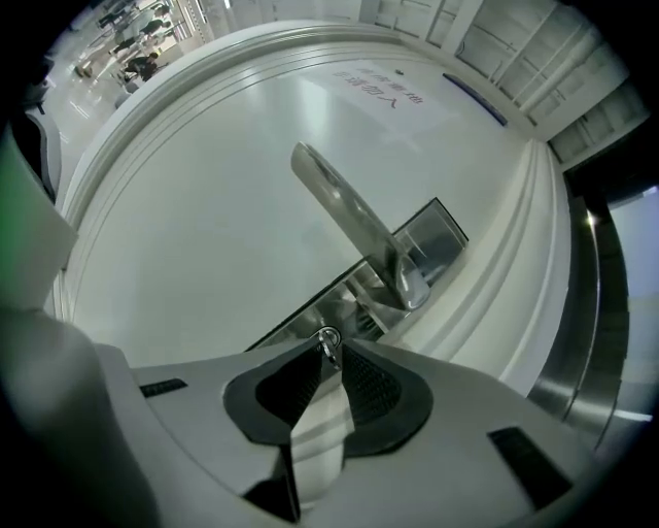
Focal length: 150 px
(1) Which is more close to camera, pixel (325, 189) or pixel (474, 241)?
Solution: pixel (325, 189)
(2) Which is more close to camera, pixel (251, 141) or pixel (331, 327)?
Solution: pixel (331, 327)
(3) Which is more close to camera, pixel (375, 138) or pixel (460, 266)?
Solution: pixel (460, 266)
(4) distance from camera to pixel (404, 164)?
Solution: 17.0 cm
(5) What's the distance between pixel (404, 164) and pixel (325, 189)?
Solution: 15.0 cm
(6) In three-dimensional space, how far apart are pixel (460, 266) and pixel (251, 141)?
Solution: 31.2 cm
